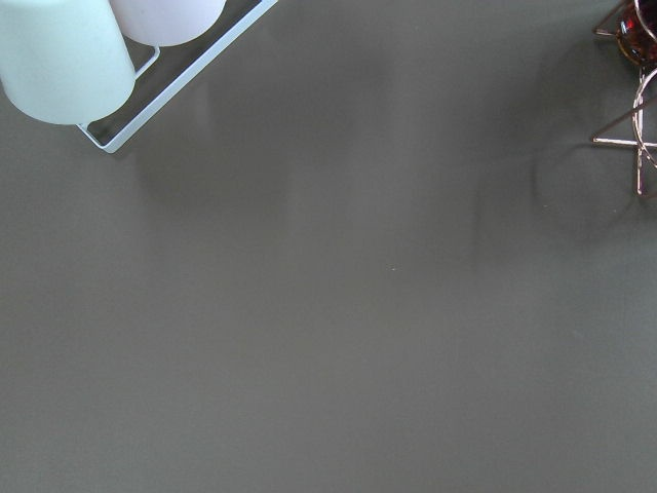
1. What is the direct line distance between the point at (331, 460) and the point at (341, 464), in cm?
0.8 cm
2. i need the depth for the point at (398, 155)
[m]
0.377 m
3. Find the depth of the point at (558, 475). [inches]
14.1 in
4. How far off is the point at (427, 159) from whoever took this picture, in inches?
14.8 in
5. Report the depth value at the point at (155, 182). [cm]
37.4 cm
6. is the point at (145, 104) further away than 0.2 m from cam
yes
